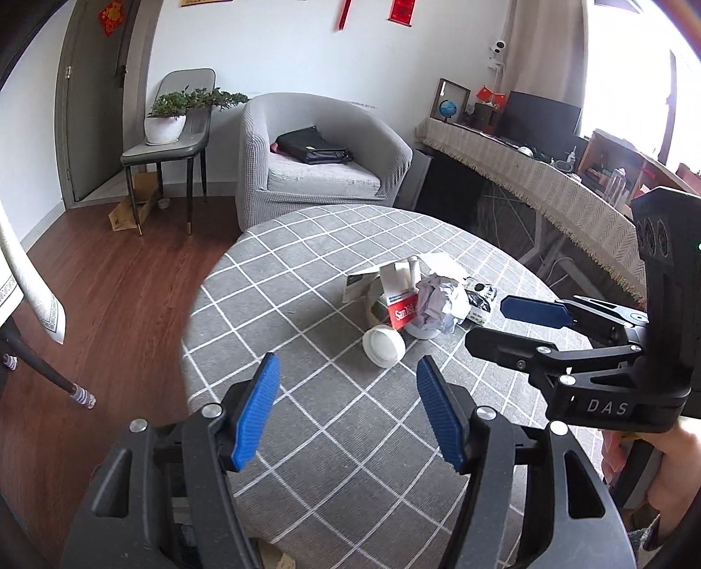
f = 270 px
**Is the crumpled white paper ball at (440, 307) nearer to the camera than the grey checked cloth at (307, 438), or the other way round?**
The grey checked cloth.

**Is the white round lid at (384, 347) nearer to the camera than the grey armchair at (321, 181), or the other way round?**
The white round lid.

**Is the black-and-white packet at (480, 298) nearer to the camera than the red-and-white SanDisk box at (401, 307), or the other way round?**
The red-and-white SanDisk box.

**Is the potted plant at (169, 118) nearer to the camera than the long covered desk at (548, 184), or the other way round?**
The long covered desk.

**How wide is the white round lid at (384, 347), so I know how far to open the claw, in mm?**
31 millimetres.

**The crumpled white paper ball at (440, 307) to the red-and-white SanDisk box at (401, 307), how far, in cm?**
3.0 centimetres.

